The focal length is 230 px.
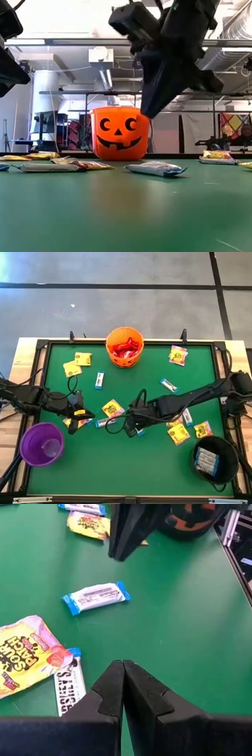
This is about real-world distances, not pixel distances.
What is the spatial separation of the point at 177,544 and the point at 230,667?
283 millimetres

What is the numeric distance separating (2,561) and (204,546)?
1.373 ft

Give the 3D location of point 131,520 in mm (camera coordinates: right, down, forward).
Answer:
(5, -105, 220)

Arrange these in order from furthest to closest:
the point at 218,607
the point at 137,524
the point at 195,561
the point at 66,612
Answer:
the point at 195,561
the point at 218,607
the point at 66,612
the point at 137,524

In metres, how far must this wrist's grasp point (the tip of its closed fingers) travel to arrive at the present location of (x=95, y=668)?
0.14

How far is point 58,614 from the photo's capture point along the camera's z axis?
267 millimetres

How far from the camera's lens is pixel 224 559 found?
0.52 m

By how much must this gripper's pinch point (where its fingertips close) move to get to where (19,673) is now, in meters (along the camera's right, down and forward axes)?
(-0.097, 0.020, 0.089)

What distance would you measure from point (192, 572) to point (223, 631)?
132mm

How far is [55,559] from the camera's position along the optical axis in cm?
32.3

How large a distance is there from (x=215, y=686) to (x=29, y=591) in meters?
0.26

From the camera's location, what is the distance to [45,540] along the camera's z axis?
1.121 ft

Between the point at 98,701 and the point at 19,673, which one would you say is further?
the point at 19,673

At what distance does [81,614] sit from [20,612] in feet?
0.24

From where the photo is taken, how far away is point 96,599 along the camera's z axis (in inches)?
11.51

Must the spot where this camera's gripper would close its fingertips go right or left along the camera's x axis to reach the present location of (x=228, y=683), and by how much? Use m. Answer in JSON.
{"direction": "right", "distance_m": 0.130}

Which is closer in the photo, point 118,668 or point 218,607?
point 118,668

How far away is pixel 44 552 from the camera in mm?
324

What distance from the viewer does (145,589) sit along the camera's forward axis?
35.4cm

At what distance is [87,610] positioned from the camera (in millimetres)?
287

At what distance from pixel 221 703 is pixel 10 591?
285mm

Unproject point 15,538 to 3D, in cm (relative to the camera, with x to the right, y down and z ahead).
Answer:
(-16.3, -13.6, 32.1)

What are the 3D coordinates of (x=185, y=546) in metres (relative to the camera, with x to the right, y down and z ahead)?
(0.122, -0.174, 0.487)

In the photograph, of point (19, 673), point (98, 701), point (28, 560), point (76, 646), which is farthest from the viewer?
point (28, 560)

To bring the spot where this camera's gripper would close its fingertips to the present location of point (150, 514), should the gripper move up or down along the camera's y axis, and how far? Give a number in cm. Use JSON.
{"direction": "up", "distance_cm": 13.1}

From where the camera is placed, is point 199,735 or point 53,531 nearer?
point 199,735

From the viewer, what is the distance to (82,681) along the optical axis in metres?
0.22
